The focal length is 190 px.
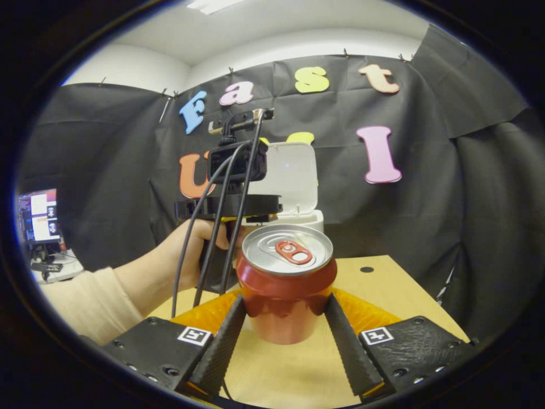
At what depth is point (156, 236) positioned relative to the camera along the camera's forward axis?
3.281ft

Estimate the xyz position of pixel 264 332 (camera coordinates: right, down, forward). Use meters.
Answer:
(-0.010, 0.117, 0.112)

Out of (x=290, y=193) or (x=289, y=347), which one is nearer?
(x=289, y=347)

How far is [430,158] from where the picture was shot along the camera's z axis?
562 millimetres

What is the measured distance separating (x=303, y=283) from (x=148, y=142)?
1.37 metres

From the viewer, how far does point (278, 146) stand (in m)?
0.43

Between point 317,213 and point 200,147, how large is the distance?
2.893ft

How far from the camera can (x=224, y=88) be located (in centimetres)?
94.4

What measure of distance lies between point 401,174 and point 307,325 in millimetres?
780

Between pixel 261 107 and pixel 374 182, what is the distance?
0.72 m

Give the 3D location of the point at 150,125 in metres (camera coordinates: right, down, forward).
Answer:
(-0.911, -0.656, 0.980)

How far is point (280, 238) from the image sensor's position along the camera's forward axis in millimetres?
114

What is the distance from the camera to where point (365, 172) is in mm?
685

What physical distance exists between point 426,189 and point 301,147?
2.075ft

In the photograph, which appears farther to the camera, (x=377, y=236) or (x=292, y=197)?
(x=377, y=236)

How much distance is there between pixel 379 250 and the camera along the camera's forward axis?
0.68m

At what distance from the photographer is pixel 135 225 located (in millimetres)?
864

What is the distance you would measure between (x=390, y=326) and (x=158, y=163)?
134.7 cm

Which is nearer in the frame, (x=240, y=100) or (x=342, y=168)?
(x=342, y=168)

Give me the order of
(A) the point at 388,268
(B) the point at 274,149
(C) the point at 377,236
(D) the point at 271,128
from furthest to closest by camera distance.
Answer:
1. (D) the point at 271,128
2. (C) the point at 377,236
3. (A) the point at 388,268
4. (B) the point at 274,149

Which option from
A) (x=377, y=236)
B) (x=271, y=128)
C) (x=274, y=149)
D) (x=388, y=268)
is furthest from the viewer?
(x=271, y=128)

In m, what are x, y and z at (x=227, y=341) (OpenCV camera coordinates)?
(-0.028, 0.086, 0.071)

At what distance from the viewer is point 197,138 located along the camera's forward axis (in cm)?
97.8
